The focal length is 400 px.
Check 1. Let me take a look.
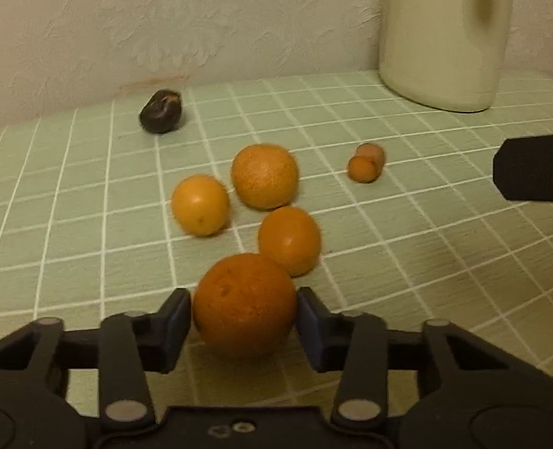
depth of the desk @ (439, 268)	201 millimeters
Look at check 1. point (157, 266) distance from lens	199 millimeters
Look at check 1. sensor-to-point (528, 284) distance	191 millimeters
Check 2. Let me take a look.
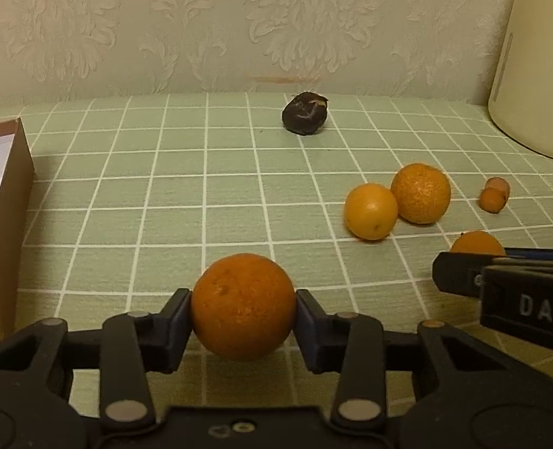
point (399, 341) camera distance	97 millimeters
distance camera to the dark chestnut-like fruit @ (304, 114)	312 millimeters
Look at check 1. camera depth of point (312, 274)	198 millimeters
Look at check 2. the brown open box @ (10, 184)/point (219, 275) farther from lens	the brown open box @ (10, 184)
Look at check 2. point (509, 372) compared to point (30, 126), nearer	point (509, 372)
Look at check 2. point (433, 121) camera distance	371 millimeters
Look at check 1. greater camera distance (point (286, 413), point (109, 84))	point (109, 84)
